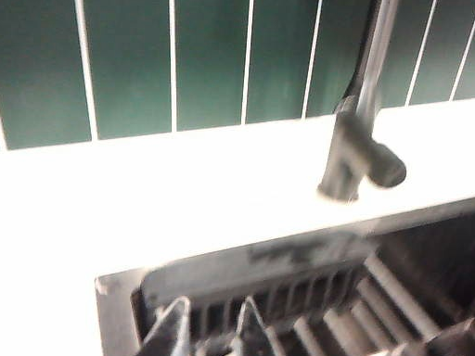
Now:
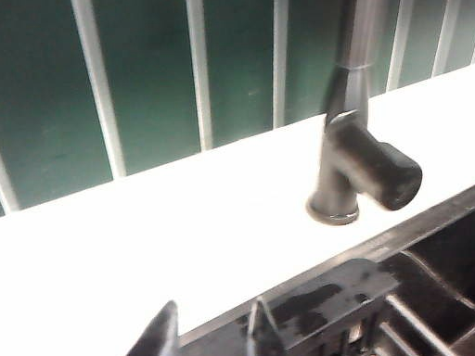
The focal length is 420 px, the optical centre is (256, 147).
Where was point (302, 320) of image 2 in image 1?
[294, 261]
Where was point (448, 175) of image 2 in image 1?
[444, 189]
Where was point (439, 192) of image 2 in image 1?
[431, 199]
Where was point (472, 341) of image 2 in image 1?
[447, 342]
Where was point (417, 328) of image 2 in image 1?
[382, 286]
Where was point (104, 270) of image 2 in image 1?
[151, 203]
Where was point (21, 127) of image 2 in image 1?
[116, 83]
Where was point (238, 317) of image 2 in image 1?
[246, 250]
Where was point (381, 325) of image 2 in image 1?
[359, 286]
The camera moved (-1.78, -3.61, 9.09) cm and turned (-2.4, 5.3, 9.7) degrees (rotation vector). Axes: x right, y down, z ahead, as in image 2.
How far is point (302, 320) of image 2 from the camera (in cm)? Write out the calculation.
Match in image 1: (294, 261)
Lens distortion: small
Corrected for the turn = (294, 261) rotated by (2.4, -5.3, -9.7) degrees = (272, 237)
Shift in y = 237 - 320 = -83 px
Pixels from centre = 237 - 147 = 90 px
Depth = (focal length * move down - pixels from centre * move ahead) / shift = (420 * (-3.61) - 90 * 9.09) / (-83) = (-1516.2 - 818.1) / (-83) = -2334.3 / (-83) = 28.1 cm
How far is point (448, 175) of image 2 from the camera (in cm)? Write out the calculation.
Match in image 1: (444, 189)
Lens distortion: small
Corrected for the turn = (444, 189) rotated by (2.4, -5.3, -9.7) degrees = (402, 142)
Shift in x = 402 - 448 = -46 px
Pixels from centre = 402 - 256 = 146 px
Depth = (focal length * move right - pixels from centre * move ahead) / shift = (420 * (-1.78) - 146 * 9.09) / (-46) = (-747.6 - 1327.14) / (-46) = -2074.74 / (-46) = 45.1 cm
